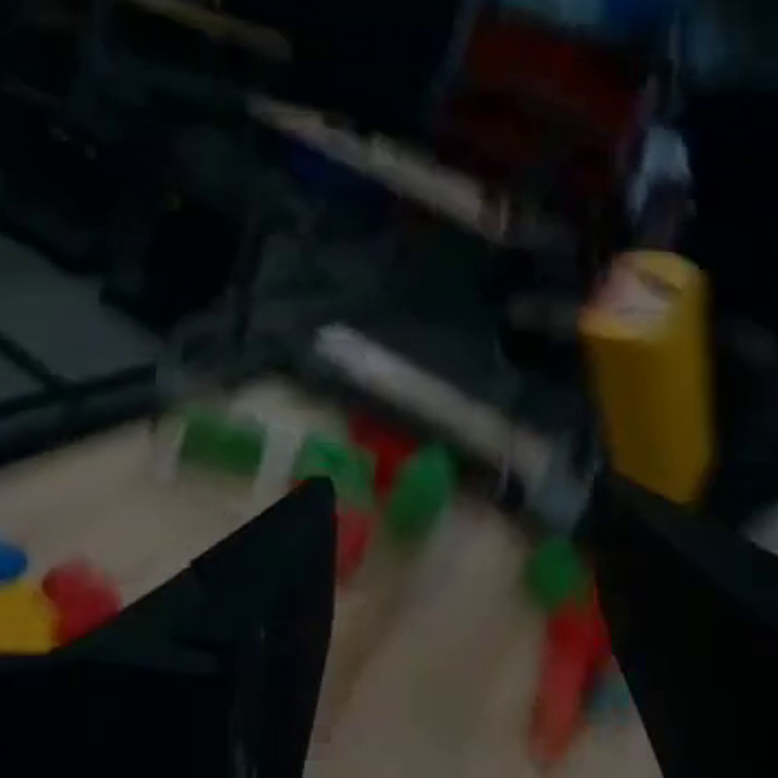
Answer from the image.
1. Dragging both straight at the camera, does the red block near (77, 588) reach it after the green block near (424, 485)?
no
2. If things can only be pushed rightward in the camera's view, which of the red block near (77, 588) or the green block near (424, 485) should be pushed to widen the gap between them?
the green block
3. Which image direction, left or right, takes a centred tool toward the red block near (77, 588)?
left
